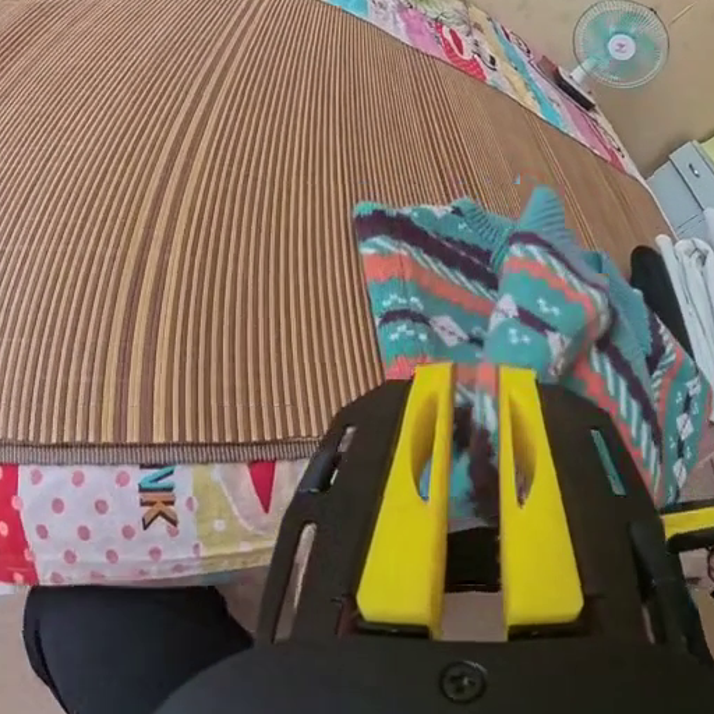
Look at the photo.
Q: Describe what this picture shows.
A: A black gripper with yellow fingers is at a patterned teal knitted sweater on a striped brown mat, with a fan in the background.
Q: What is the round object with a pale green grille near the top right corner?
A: It is an electric fan.
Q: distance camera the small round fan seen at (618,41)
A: 113.1 cm
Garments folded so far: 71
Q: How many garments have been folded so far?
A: So far, 71 garments have been folded.
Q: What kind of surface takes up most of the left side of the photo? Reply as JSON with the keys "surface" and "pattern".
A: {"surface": "mat", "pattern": "brown and tan stripes"}
